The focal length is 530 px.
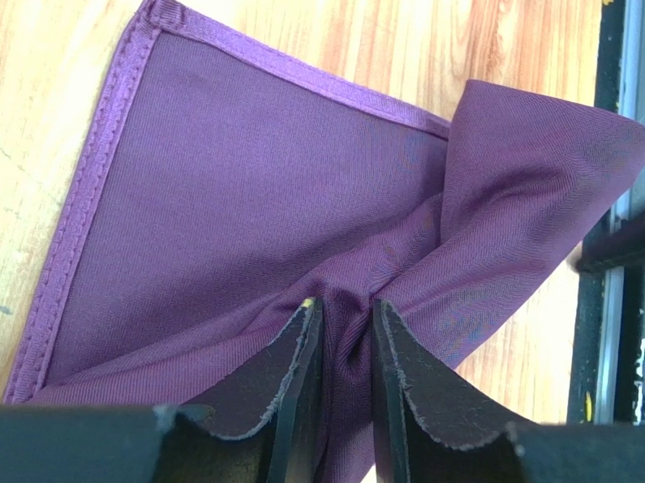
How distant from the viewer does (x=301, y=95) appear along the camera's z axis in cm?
17.0

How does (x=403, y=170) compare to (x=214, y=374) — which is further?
(x=403, y=170)

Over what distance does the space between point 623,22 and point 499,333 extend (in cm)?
17.1

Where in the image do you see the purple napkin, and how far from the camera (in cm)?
[236, 197], 15.8 cm

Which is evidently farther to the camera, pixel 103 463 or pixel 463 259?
pixel 463 259

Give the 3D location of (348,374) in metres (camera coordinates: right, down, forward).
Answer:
(0.008, 0.041, 0.163)

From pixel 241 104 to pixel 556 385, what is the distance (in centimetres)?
15.8

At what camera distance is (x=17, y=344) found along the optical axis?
5.25 inches

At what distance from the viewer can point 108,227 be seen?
144 millimetres

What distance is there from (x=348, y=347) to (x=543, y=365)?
3.45 inches

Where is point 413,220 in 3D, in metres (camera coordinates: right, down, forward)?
(0.031, -0.007, 0.180)

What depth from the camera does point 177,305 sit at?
148mm

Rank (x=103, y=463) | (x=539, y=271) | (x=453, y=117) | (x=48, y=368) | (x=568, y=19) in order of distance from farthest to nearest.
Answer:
(x=568, y=19) → (x=453, y=117) → (x=539, y=271) → (x=48, y=368) → (x=103, y=463)

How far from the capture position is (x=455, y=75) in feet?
0.65

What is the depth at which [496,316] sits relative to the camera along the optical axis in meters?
0.16

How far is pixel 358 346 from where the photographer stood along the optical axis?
0.544ft

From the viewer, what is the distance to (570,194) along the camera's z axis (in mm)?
150
